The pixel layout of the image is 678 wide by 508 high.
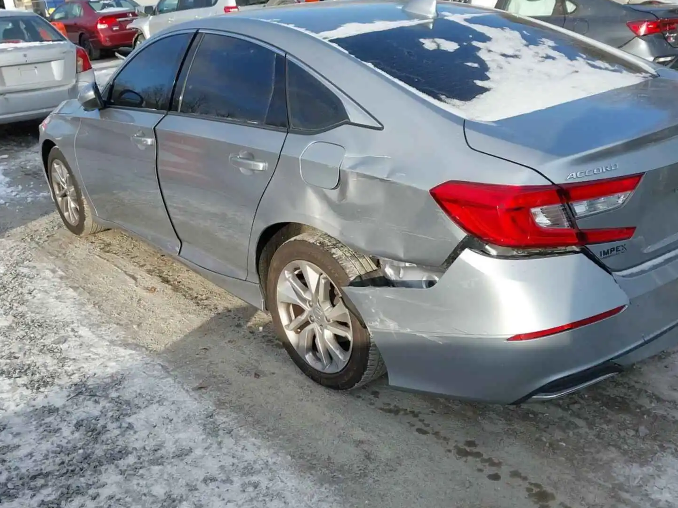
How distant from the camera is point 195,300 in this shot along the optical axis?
14.4ft

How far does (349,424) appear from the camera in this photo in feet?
10.1

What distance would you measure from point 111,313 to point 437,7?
8.73 ft

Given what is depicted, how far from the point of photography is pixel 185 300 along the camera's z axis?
172 inches

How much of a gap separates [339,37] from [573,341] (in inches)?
68.6

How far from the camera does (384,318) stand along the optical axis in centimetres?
274

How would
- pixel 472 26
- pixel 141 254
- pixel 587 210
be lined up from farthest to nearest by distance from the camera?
1. pixel 141 254
2. pixel 472 26
3. pixel 587 210

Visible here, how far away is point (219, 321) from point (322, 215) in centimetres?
143

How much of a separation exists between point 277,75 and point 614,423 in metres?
2.19

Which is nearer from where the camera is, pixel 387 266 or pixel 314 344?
pixel 387 266

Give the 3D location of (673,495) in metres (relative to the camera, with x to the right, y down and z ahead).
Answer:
(1.23, 0.89, 2.55)

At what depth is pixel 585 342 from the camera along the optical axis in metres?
2.42

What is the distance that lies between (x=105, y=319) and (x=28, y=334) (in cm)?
44

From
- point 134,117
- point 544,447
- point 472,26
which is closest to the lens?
point 544,447

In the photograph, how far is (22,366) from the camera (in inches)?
146

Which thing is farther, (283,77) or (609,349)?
(283,77)

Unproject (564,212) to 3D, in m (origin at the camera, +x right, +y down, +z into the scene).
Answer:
(0.77, -0.14, 2.34)

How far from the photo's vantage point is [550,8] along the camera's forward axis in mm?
8408

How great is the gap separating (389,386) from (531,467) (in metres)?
0.66

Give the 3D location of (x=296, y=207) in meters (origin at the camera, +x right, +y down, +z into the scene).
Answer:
(-0.19, -0.21, 3.06)

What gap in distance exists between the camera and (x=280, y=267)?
3271mm

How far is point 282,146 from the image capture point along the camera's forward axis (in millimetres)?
3124

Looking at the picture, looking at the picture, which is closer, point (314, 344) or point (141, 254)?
point (314, 344)
